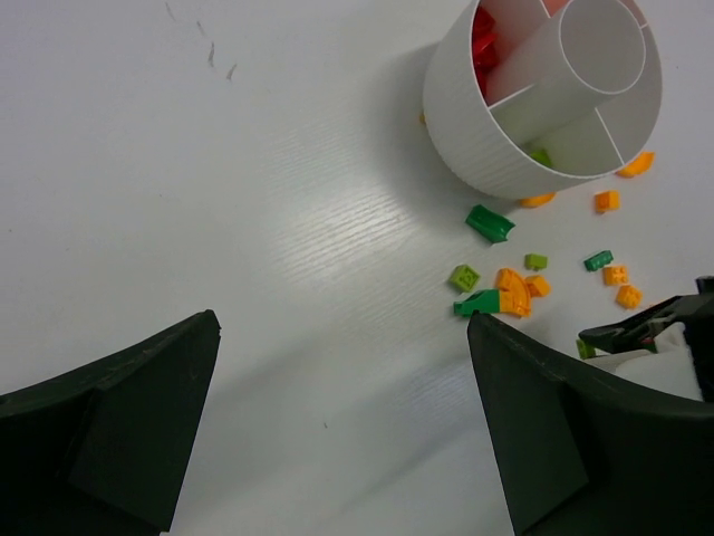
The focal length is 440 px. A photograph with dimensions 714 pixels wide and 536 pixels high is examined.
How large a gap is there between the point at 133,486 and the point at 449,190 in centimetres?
30.3

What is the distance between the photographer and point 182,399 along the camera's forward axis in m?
0.12

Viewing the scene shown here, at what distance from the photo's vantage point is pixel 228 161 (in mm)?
305

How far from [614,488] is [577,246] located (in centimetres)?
35.3

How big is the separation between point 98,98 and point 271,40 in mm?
125

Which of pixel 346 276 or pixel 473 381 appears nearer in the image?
pixel 346 276

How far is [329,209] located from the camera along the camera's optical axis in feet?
1.06

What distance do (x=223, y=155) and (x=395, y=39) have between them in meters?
0.17

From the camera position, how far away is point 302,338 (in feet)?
1.02

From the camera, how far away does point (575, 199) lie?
0.38m

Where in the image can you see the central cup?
(636, 94)

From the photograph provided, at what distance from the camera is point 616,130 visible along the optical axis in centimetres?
31.3

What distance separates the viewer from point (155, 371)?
0.347ft

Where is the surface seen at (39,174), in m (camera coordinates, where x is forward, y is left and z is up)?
(0.273, 0.203, 0.059)

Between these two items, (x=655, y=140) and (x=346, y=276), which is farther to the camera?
(x=655, y=140)

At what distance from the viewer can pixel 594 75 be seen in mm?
289

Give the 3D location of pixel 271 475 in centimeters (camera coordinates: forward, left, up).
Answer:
(29.8, 6.1, -14.2)

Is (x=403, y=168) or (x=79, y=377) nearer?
(x=79, y=377)

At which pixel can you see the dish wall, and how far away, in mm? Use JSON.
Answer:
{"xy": [480, 124], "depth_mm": 268}
